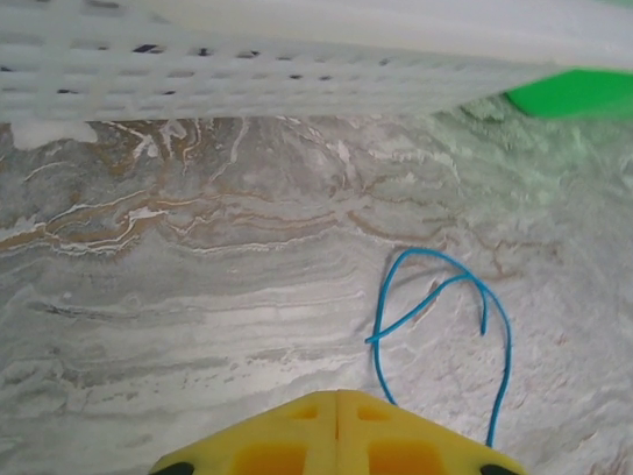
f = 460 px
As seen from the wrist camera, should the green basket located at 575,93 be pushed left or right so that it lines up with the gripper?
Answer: left
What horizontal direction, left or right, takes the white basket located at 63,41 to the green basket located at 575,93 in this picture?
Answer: right
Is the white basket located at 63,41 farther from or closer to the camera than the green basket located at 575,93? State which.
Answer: closer
